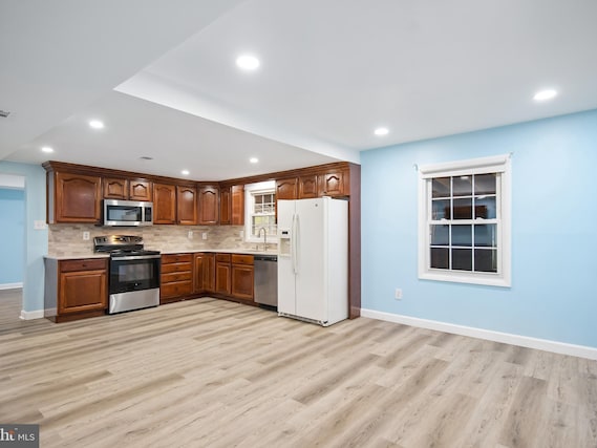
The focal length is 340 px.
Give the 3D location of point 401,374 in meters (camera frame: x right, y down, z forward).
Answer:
(0.88, 1.28, 2.93)

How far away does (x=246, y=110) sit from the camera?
3249 millimetres

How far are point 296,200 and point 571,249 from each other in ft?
10.0

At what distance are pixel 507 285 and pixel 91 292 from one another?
523 centimetres

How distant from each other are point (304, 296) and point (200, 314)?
1638 millimetres

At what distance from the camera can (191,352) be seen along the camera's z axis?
3471mm

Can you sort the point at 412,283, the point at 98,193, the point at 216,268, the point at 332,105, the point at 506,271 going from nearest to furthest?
1. the point at 332,105
2. the point at 506,271
3. the point at 412,283
4. the point at 98,193
5. the point at 216,268

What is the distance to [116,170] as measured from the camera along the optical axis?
5.33 meters

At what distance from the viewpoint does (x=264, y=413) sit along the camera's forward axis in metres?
2.31

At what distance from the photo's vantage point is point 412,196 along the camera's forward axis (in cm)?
432

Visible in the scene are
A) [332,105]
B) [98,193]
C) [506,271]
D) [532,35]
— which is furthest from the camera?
[98,193]

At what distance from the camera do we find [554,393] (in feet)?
8.42

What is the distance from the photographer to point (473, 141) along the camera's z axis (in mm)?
3893

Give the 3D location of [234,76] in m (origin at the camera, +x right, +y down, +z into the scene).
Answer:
(-0.46, -1.07, 2.50)

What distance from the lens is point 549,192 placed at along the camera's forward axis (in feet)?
11.2

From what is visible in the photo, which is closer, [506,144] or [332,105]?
[332,105]

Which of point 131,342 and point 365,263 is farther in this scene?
point 365,263

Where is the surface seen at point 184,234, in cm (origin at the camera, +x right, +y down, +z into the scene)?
(-222, 20, 673)

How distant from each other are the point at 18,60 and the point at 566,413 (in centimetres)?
392

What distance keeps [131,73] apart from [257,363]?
251 cm

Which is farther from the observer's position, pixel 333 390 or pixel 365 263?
pixel 365 263

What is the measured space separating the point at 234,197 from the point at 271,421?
4.73 metres

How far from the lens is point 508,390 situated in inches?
103
